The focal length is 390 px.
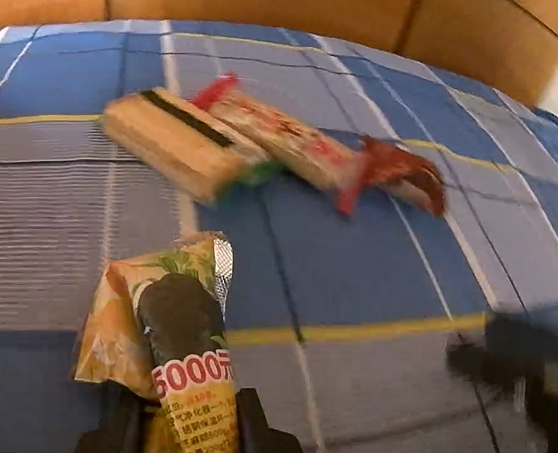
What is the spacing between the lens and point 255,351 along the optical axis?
0.15m

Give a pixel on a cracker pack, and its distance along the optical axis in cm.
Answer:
(177, 144), 19.8 cm

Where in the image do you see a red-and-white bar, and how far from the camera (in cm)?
[291, 141], 22.0 cm

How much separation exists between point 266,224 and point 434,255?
0.11m

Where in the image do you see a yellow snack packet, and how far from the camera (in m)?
(184,381), 0.094 m

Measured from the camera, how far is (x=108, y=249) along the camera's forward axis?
16.0 centimetres

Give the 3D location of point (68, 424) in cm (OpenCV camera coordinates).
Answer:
(-7.0, 6.7, 10.5)

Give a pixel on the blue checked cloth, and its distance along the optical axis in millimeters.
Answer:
[38,211], 163 millimeters

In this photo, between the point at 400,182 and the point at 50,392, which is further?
the point at 400,182

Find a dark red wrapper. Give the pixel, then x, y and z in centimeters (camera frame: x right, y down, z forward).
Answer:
[404, 170], at (7.8, -3.6, 22.9)

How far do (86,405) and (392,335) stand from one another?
137mm

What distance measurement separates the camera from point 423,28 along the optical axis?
1.617 feet

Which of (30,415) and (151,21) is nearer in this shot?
(30,415)

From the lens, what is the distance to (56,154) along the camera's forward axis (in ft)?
0.63

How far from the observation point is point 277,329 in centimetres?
15.8

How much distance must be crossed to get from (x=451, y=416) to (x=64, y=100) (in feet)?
0.97

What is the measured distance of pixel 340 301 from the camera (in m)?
0.18

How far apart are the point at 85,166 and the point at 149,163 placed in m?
0.04

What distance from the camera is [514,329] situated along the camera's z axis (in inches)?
6.28

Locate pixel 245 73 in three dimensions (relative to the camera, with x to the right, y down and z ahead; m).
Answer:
(-0.023, -0.131, 0.312)

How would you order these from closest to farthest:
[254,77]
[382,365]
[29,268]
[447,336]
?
[29,268] → [382,365] → [447,336] → [254,77]

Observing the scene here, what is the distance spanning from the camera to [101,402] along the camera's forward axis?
0.11 meters
